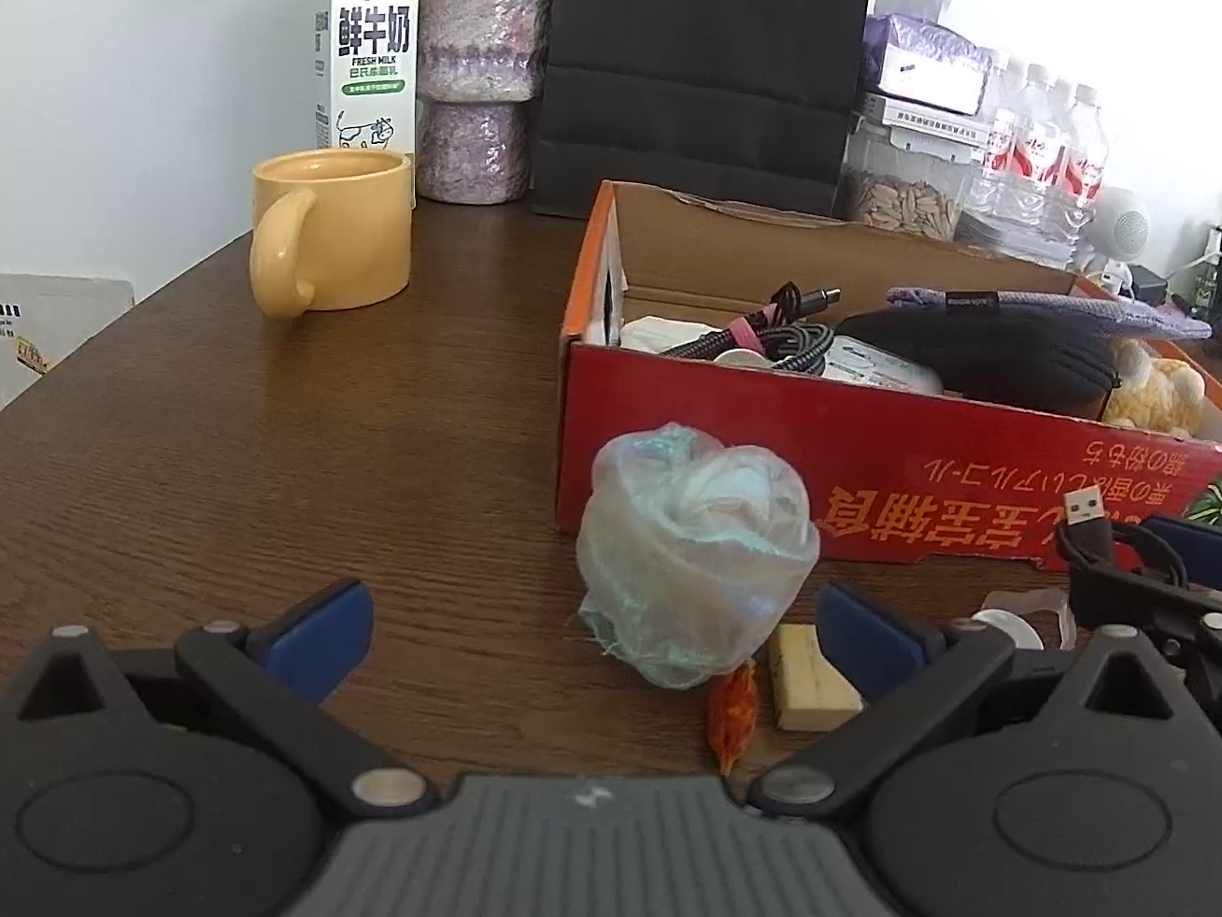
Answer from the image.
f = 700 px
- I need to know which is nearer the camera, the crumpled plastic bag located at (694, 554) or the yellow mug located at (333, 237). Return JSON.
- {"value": "crumpled plastic bag"}
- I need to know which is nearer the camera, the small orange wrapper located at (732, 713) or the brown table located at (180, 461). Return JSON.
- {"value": "small orange wrapper"}
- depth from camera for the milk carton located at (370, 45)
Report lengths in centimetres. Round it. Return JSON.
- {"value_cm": 47}
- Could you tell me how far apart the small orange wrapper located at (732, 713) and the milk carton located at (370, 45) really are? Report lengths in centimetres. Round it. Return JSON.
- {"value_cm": 52}
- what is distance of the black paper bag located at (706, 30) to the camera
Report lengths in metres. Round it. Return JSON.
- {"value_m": 0.50}
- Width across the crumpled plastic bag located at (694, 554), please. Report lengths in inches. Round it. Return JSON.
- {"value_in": 2}
